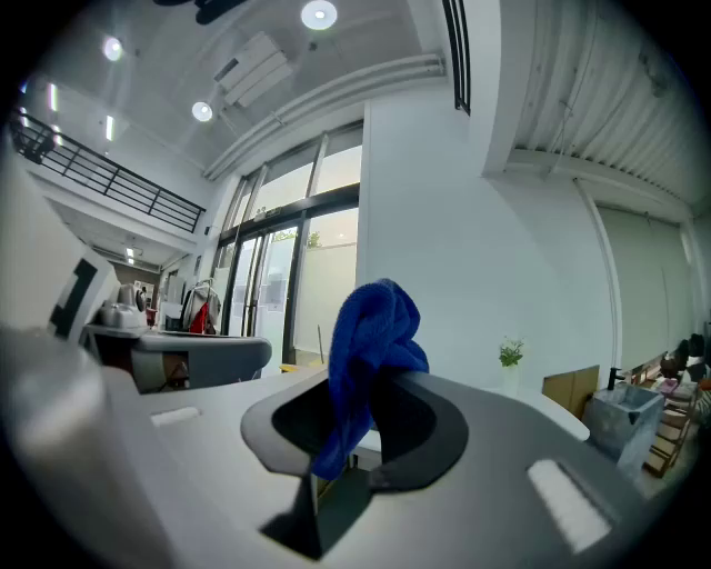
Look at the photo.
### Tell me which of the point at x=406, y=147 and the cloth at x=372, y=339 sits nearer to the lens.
cloth at x=372, y=339

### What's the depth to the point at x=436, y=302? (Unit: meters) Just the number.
1.10

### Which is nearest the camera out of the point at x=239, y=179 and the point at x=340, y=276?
point at x=340, y=276

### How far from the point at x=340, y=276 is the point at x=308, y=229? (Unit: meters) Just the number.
0.86

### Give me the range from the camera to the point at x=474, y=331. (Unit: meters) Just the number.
0.96

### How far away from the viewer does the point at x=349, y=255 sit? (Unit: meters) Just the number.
1.80

